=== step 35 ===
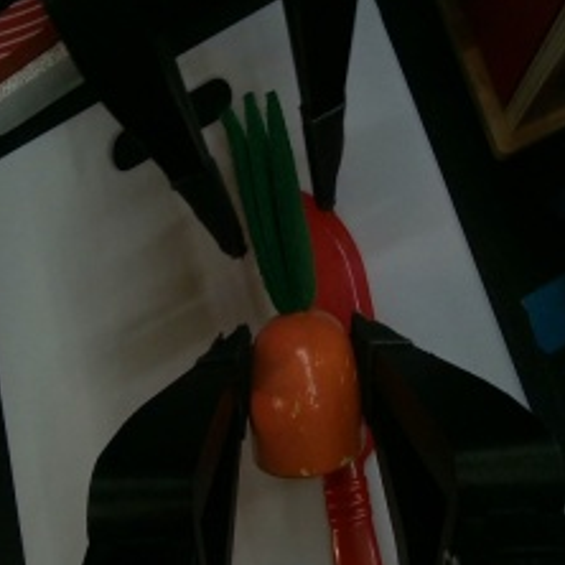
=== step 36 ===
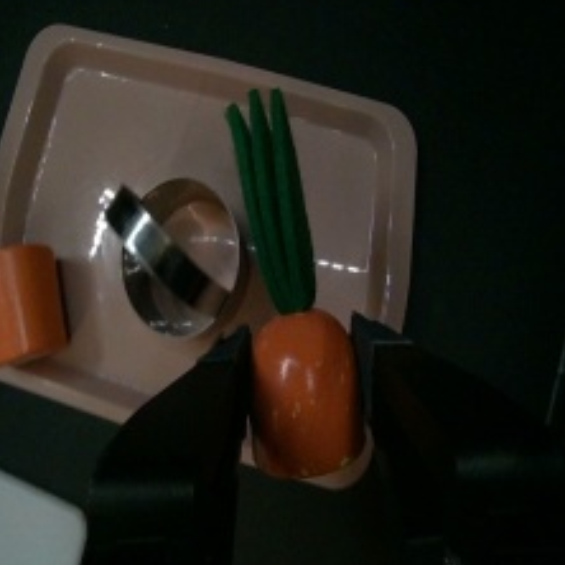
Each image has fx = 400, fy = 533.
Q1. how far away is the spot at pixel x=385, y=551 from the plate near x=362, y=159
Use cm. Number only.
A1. 14.9

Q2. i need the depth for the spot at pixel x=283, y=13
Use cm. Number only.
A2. 22.4

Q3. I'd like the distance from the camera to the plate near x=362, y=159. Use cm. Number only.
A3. 21.2

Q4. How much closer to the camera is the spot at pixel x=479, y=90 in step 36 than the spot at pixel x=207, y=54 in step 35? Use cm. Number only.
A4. 5.3

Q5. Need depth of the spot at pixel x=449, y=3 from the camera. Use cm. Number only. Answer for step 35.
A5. 24.0

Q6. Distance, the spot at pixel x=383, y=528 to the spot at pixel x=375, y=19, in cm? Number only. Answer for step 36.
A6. 20.1

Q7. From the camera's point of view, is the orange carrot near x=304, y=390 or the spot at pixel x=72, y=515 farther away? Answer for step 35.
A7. spot at pixel x=72, y=515

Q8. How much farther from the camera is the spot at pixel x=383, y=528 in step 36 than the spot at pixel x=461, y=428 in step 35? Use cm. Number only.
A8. 11.8

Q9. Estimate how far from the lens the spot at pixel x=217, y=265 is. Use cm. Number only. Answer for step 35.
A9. 23.4

